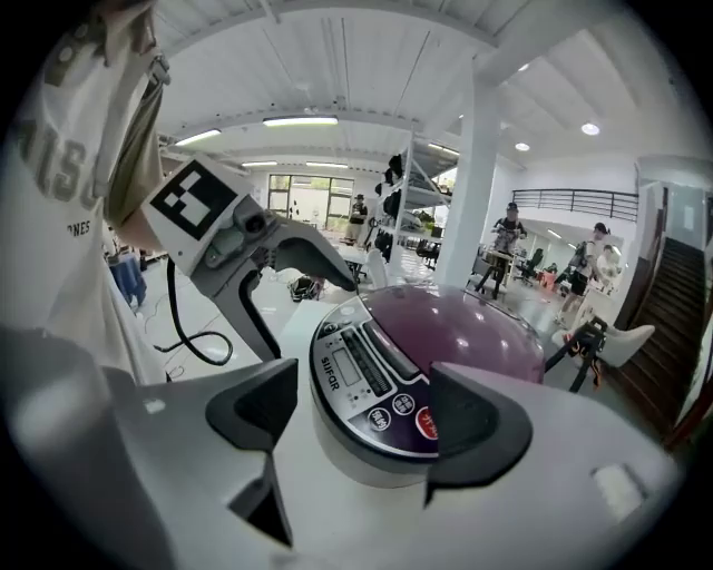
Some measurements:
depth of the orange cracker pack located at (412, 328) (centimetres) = not visible
camera proximity the spot at (226, 223) vs the spot at (387, 133) = spot at (226, 223)
